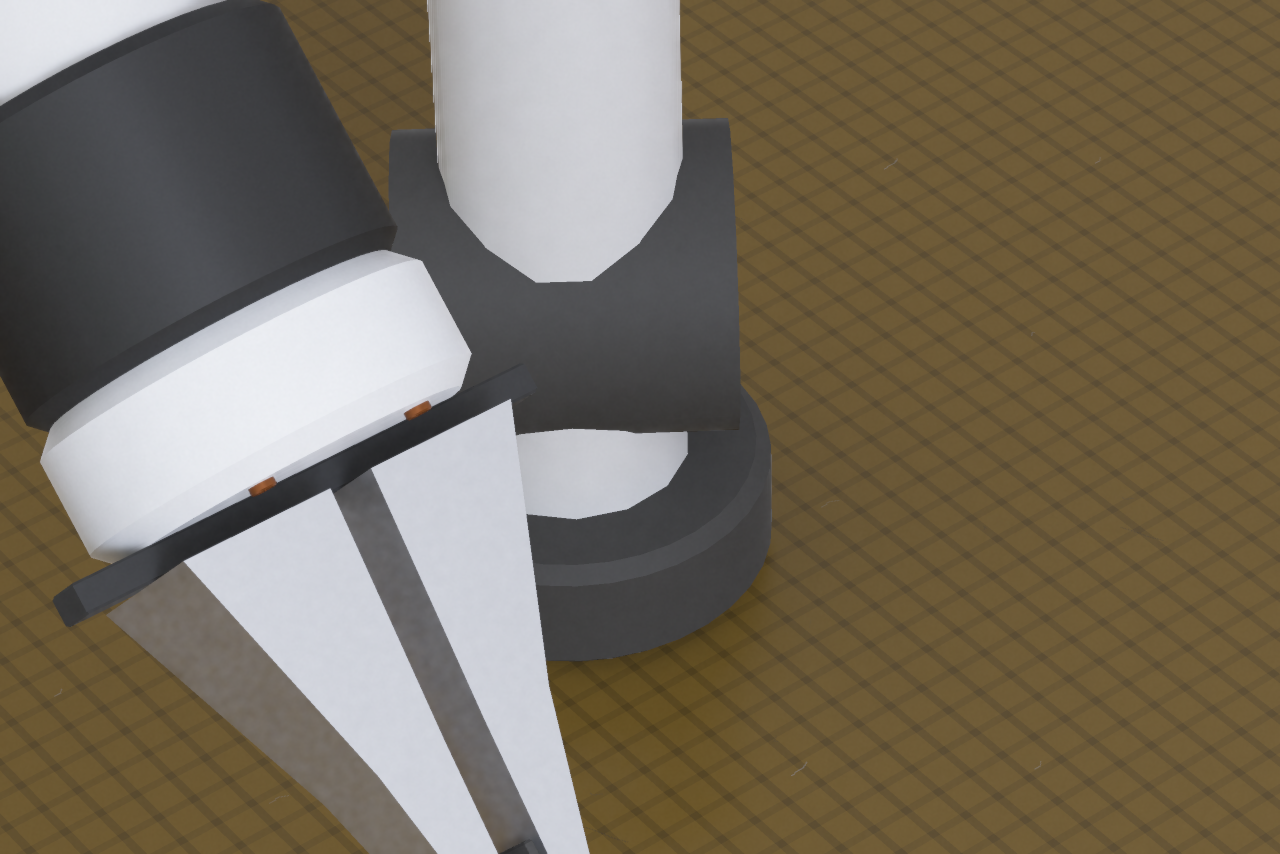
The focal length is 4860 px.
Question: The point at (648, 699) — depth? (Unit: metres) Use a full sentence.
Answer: Looking through the camera, the point at (648, 699) is about 1.30 metres away.

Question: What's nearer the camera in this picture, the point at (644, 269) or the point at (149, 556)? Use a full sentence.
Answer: From the camera's viewpoint, the closer of the point at (644, 269) and the point at (149, 556) is the point at (149, 556).

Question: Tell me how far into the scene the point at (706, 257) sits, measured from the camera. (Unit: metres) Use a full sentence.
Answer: Relative to the camera, the point at (706, 257) sits at a depth of 1.25 metres.

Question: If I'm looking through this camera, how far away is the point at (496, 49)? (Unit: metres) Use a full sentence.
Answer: The point at (496, 49) lies at roughly 1.20 metres from the camera.

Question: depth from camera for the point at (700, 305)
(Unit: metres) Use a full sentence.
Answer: The distance from the camera to the point at (700, 305) is 1.25 metres.

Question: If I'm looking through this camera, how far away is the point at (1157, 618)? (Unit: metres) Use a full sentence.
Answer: The point at (1157, 618) appears at a camera distance of 1.32 metres.

